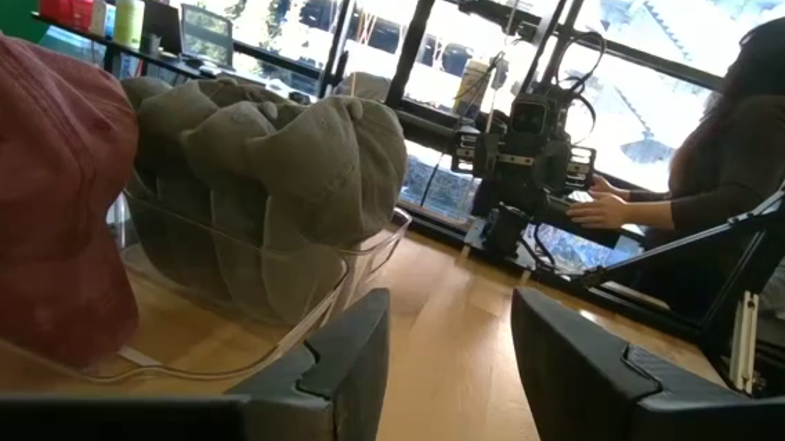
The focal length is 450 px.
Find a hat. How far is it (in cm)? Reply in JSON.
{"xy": [51, 119], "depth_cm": 25.7}
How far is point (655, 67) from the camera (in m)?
2.187
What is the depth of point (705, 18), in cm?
213.5
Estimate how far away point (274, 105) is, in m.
0.376
